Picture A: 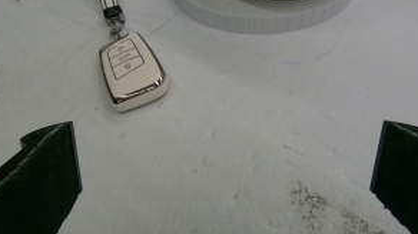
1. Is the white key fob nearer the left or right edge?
Left
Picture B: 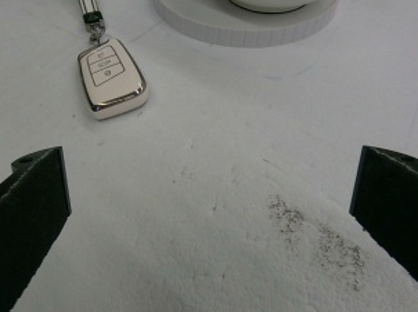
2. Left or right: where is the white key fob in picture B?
Left
